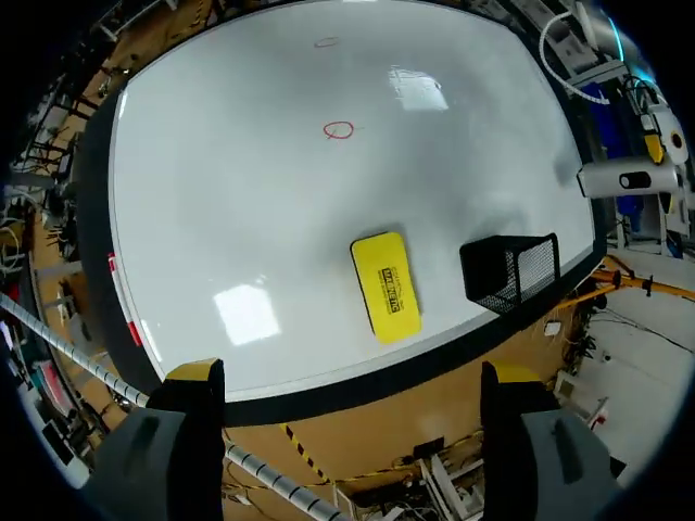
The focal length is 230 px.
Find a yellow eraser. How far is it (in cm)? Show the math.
Location: (380, 257)
Edges: (362, 294), (411, 282)
Apparent size = √((411 - 362)² + (294 - 282)²) = 50 px
True size ≈ 4.9 cm
Depth = focal length × true size / apparent size = 230 × 4.9 / 50 = 22.5 cm
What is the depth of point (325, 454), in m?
1.15
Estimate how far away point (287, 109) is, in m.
0.21
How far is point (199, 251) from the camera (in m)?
0.21
